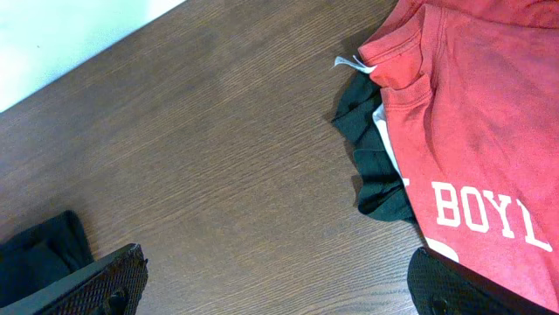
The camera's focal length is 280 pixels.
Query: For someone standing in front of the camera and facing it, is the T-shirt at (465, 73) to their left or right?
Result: left
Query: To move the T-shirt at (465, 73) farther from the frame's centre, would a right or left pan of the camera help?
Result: left
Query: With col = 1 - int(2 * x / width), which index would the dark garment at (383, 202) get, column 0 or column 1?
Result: column 0
